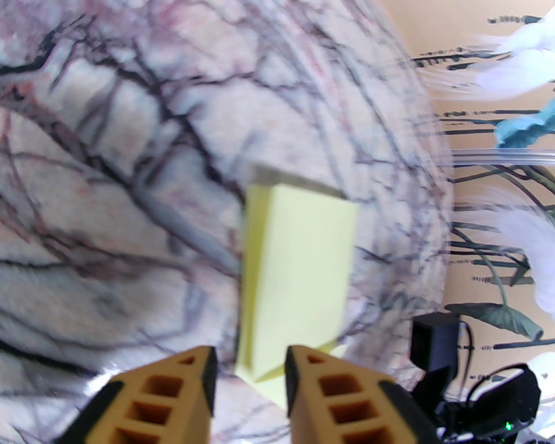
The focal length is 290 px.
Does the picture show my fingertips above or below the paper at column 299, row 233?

below

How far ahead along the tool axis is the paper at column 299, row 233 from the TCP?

~7.4 centimeters

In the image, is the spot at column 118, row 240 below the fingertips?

no

